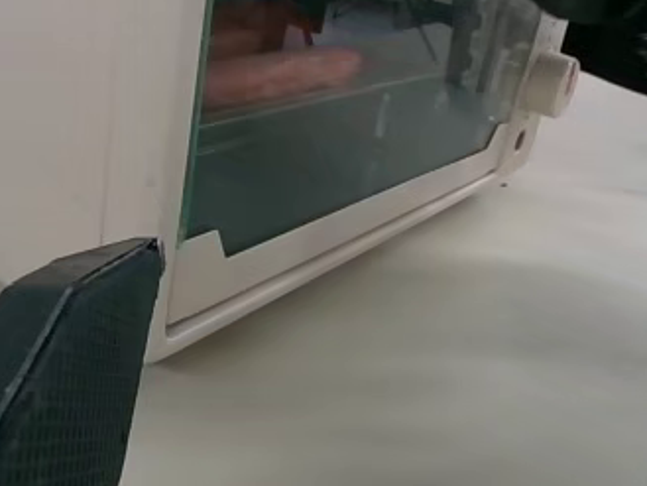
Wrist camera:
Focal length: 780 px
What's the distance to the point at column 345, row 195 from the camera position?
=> 30.1 cm.
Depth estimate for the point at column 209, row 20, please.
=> 19.8 cm.
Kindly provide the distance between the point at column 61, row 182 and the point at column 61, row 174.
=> 0.3 cm.
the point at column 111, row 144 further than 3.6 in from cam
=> Yep.
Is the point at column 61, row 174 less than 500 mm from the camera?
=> Yep.
